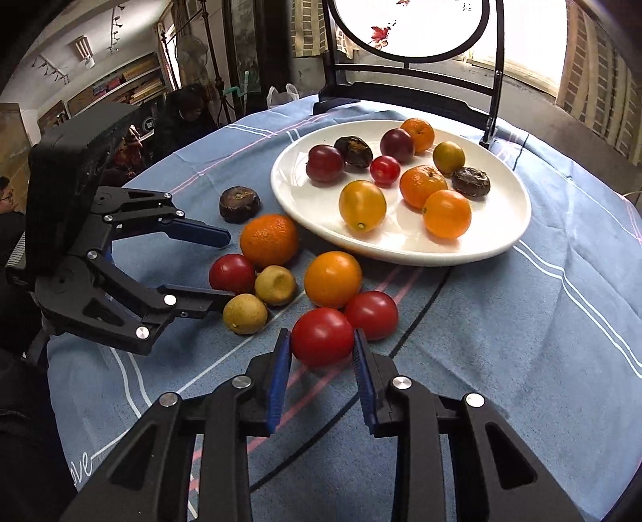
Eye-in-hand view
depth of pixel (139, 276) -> 19.2 centimeters
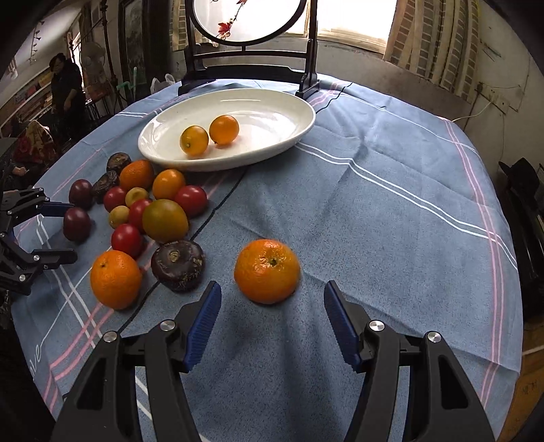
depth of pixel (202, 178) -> 21.8 centimeters
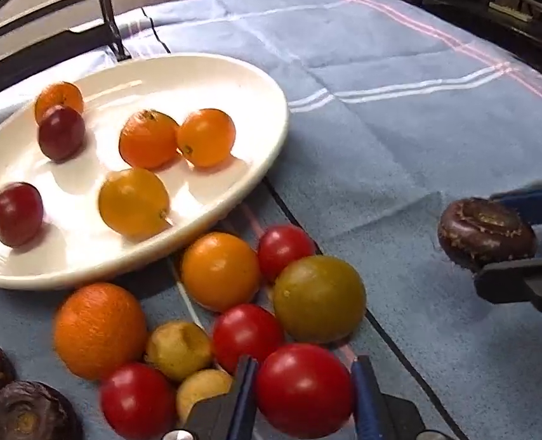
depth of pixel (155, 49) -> 45.5 centimeters
